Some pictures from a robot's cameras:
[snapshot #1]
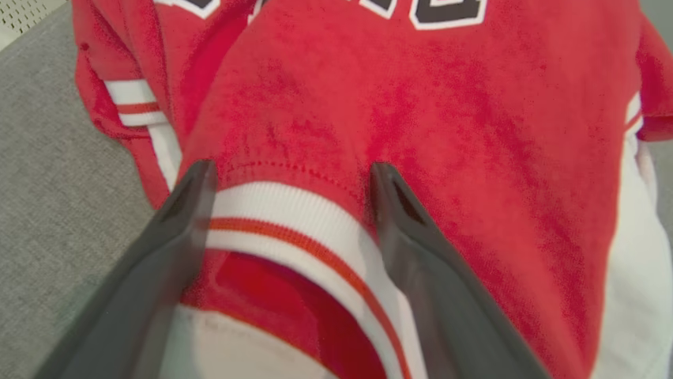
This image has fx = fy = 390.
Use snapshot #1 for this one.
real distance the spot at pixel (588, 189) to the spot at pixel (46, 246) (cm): 17.5
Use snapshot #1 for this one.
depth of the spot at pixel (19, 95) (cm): 13.2
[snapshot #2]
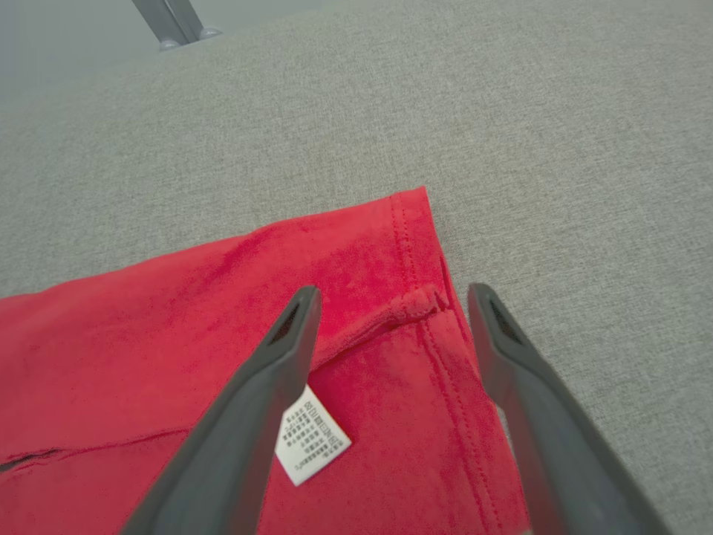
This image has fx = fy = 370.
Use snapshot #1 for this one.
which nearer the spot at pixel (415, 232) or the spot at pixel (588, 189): spot at pixel (415, 232)
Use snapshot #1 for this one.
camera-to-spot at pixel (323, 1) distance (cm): 11.0
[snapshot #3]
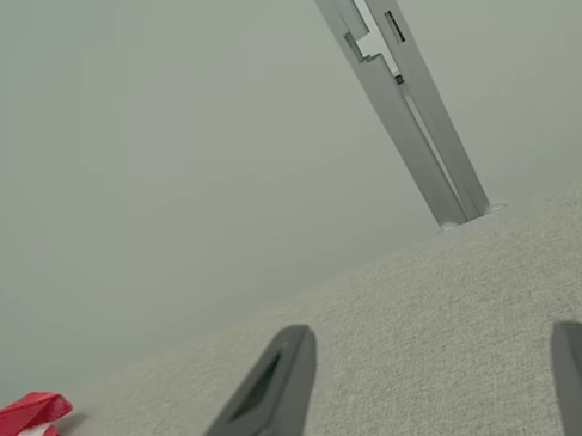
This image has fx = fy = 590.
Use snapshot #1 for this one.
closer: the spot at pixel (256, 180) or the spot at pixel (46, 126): spot at pixel (256, 180)
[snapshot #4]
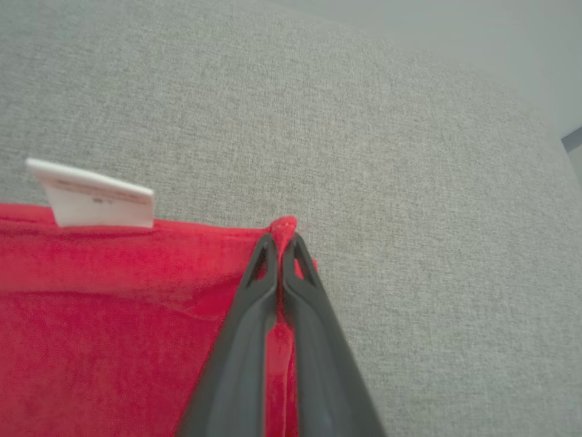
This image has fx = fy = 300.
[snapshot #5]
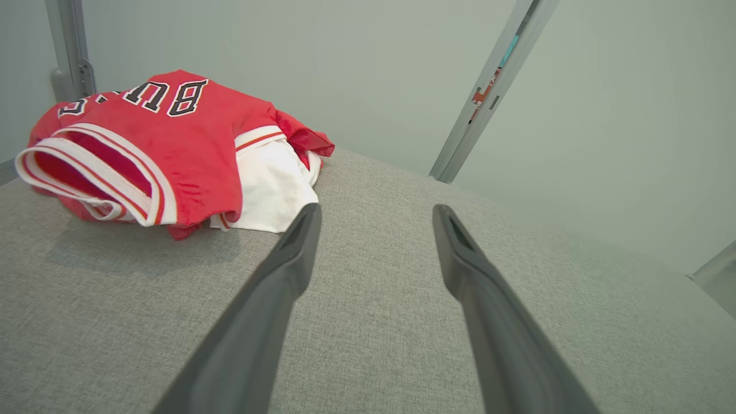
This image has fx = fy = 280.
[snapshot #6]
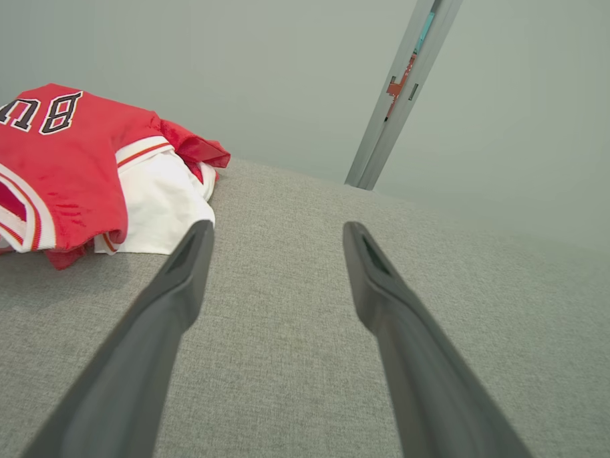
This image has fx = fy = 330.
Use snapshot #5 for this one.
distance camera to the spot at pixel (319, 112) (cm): 72.2
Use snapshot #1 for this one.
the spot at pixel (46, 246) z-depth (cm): 12.3
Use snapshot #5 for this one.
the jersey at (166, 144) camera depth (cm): 21.8
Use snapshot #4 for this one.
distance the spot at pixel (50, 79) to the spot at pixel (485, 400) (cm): 27.9
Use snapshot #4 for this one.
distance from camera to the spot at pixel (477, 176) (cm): 21.8
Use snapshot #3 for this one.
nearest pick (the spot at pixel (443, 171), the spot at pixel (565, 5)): spot at pixel (565, 5)
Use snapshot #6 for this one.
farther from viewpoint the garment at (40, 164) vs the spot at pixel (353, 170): spot at pixel (353, 170)
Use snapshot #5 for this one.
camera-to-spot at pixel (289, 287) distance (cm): 7.6
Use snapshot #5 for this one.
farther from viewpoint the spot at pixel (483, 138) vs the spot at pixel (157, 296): spot at pixel (483, 138)
